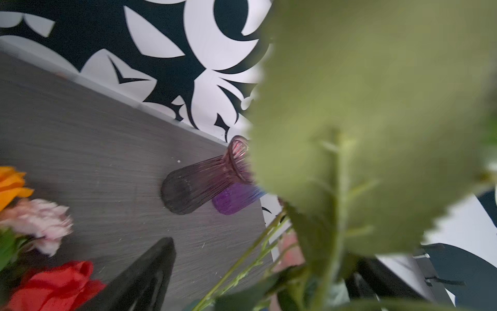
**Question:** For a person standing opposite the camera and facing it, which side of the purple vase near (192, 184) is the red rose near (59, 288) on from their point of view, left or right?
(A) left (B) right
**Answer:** (B)

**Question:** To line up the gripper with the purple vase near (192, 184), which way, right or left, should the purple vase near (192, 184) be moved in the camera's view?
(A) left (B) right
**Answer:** (B)

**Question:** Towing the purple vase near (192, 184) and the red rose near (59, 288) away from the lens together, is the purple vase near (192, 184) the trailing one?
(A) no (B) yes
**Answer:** (A)

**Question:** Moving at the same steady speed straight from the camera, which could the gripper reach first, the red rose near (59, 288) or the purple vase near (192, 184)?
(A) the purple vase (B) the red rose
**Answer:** (B)

